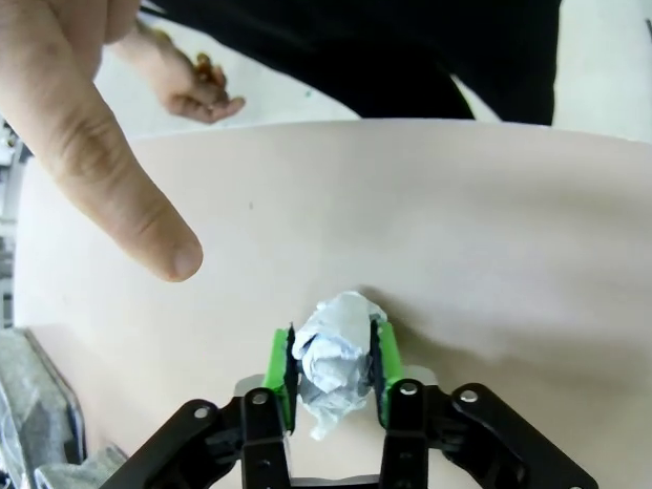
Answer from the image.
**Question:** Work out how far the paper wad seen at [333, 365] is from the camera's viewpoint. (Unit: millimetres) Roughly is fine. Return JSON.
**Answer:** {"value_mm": 125}

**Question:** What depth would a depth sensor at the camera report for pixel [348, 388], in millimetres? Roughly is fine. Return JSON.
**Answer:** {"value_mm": 128}

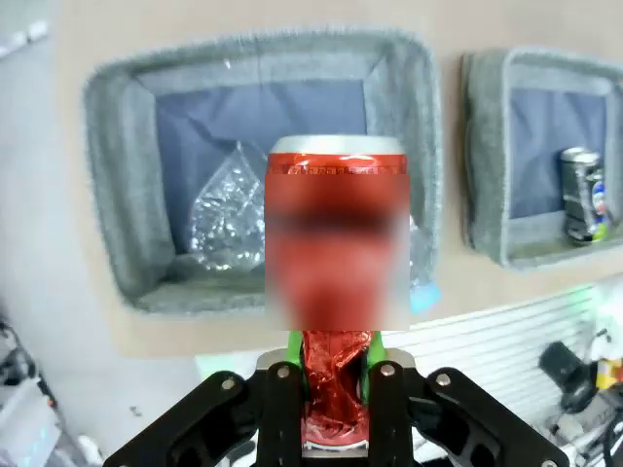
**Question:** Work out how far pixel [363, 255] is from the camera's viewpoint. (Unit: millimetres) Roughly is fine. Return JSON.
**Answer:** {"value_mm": 113}

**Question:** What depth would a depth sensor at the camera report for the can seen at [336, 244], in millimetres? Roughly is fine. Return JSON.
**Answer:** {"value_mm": 113}

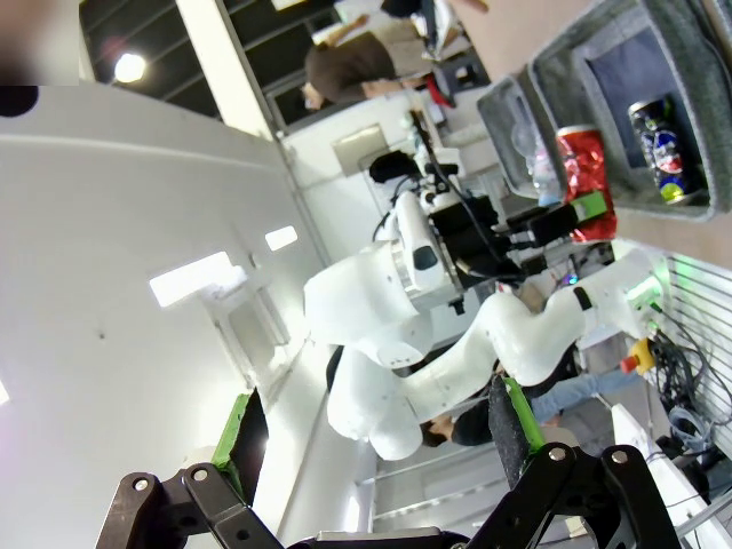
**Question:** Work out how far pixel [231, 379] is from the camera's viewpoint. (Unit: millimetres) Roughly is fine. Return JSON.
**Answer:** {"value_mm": 2665}

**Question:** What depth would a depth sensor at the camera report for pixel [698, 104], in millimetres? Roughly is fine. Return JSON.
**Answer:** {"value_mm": 235}

